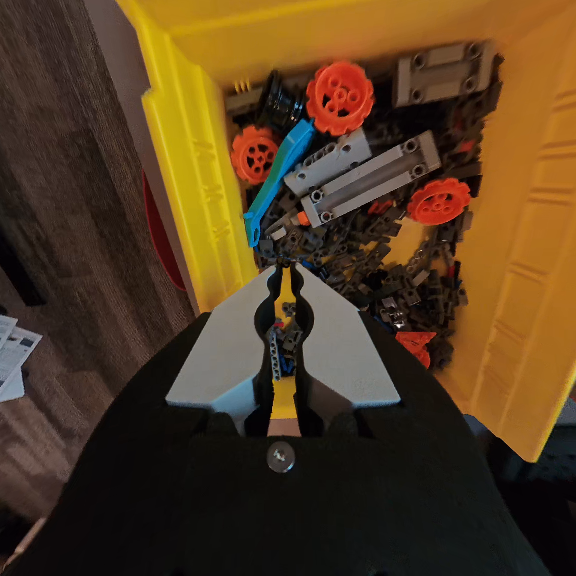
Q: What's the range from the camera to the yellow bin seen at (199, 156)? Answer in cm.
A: approx. 13.3 cm
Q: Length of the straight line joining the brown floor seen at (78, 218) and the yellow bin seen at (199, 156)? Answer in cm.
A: approx. 114.6 cm
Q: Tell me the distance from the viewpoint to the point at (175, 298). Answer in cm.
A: approx. 108.0 cm
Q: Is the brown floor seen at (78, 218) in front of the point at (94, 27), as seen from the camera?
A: no
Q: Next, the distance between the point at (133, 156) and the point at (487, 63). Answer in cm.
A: approx. 103.1 cm
